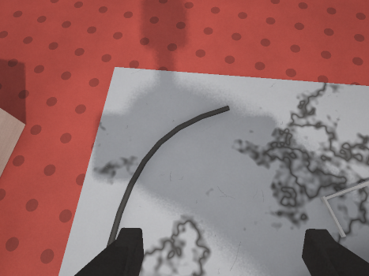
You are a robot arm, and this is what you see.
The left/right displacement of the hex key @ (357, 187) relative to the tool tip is 0.10 meters right.
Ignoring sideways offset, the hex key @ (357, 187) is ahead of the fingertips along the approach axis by 0.07 meters.
